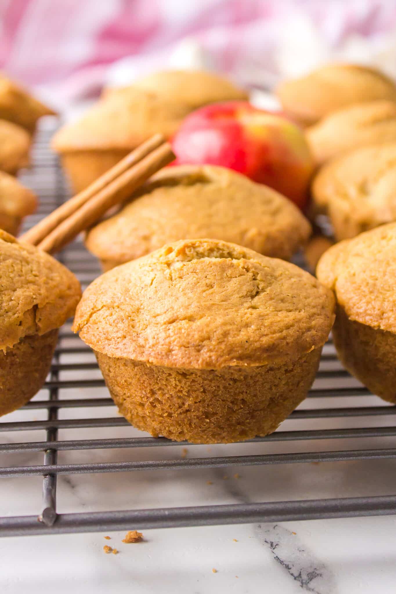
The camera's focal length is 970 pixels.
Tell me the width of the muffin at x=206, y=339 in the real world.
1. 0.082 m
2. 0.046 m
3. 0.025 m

1

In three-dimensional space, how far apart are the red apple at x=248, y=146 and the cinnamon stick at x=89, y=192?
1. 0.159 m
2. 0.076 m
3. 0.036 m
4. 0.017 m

2

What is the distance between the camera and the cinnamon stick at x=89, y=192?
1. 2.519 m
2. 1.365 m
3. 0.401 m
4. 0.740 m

3

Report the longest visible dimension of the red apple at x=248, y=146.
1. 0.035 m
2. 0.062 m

2

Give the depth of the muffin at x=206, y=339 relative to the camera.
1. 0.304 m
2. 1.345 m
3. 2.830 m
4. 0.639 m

1

